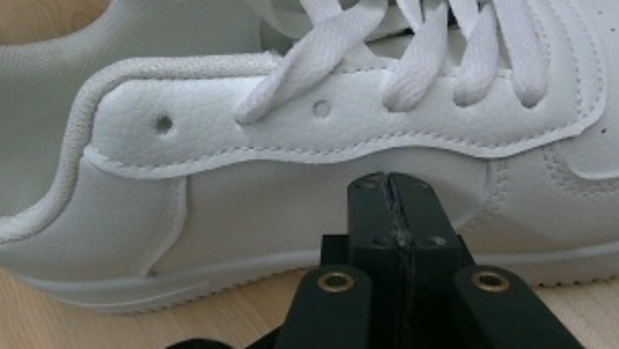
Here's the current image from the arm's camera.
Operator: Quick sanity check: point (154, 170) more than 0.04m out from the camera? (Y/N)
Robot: Y
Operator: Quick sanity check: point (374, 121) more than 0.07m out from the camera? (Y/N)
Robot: Y
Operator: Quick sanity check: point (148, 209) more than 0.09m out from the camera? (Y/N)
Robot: Y
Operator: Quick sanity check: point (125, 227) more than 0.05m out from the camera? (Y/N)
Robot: Y
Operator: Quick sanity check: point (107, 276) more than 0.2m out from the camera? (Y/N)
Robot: N
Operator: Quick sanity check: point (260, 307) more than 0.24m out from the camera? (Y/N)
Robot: N
